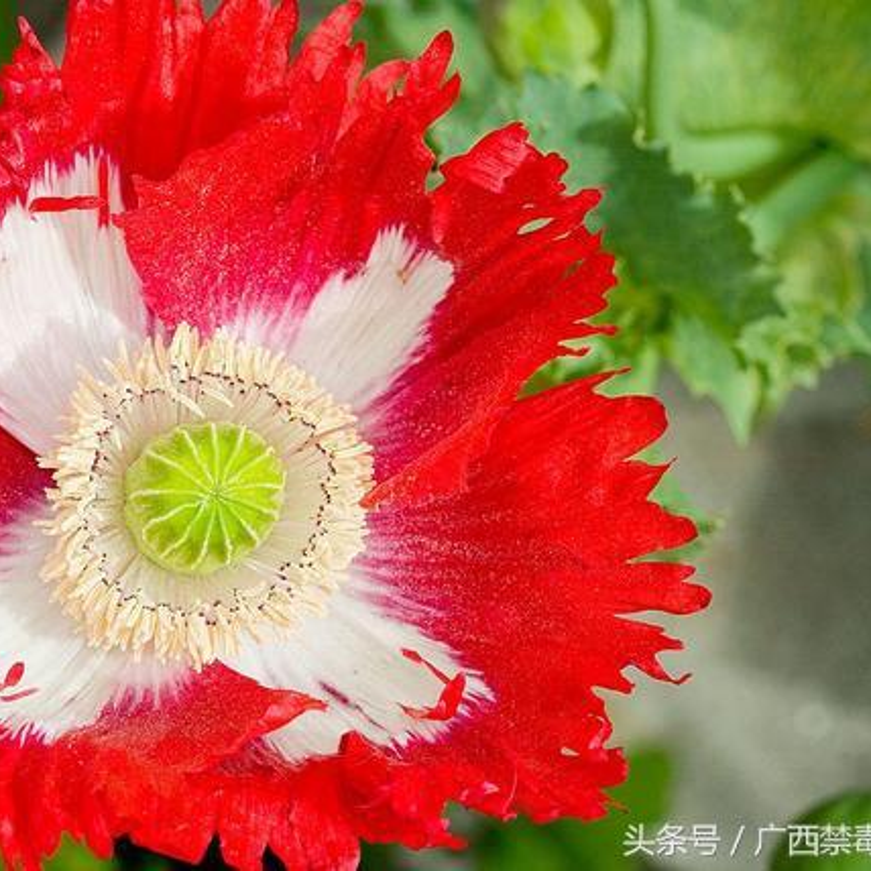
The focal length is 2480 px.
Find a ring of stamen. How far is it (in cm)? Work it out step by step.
Location: (224, 581)
Edges: (82, 625), (314, 381)
Apparent span = √((314 − 82)² + (625 − 381)²) = 337 px
True span ≈ 3.5 cm
Distance from the camera = focal length × true span / apparent span = 2480 × 3.5 / 337 = 25.8 cm
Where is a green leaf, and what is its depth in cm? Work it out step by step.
Location: (658, 251)
Edges: (560, 80), (756, 418)
Apparent span = √((756 − 560)² + (418 − 80)²) = 391 px
True span ≈ 4.3 cm
Distance from the camera = focal length × true span / apparent span = 2480 × 4.3 / 391 = 27.3 cm
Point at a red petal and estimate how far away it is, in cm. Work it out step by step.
Location: (542, 595)
Edges: (521, 806), (566, 387)
Apparent span = √((566 − 521)² + (806 − 387)²) = 421 px
True span ≈ 4.2 cm
Distance from the camera = focal length × true span / apparent span = 2480 × 4.2 / 421 = 24.7 cm
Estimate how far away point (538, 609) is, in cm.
24.8
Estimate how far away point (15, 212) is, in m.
0.249
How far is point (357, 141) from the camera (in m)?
0.246
